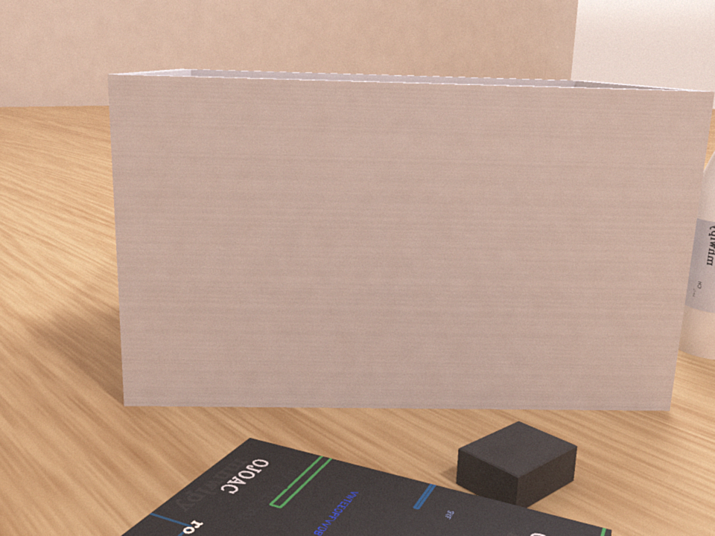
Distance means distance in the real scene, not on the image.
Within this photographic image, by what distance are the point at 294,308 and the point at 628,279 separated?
0.739 ft

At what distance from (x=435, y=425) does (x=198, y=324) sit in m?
0.171

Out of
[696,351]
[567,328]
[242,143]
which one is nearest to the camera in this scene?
[242,143]

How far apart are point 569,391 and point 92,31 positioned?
3.372 metres

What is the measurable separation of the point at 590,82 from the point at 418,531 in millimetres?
480

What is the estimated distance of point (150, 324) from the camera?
525 millimetres

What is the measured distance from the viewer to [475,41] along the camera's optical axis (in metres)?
4.990

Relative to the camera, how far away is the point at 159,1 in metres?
3.615

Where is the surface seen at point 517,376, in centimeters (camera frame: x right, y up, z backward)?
(11.0, -7.5, -54.5)

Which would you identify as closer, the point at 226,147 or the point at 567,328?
the point at 226,147

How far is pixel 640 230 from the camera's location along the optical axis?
1.713 feet

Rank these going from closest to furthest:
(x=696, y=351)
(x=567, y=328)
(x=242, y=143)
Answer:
(x=242, y=143) → (x=567, y=328) → (x=696, y=351)

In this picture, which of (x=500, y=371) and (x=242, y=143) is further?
(x=500, y=371)

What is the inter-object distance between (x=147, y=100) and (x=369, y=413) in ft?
0.820

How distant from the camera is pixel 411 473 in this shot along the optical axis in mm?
461

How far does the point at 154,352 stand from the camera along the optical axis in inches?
20.86

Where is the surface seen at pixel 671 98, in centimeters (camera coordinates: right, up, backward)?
(19.9, 10.7, -50.1)

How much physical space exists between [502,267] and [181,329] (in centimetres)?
21.8

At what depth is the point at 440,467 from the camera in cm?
47.0

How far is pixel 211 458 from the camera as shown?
471 millimetres

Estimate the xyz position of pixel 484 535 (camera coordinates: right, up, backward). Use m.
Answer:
(0.058, -0.122, -0.360)

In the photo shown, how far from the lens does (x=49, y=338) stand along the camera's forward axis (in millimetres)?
661

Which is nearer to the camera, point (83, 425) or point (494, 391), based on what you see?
point (83, 425)
